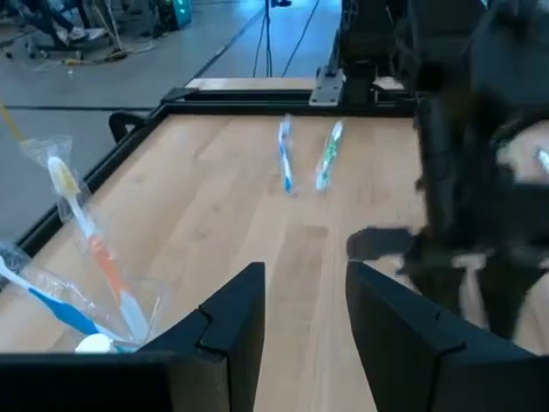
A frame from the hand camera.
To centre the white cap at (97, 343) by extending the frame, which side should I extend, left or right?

left

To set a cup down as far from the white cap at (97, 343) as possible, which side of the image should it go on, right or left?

right

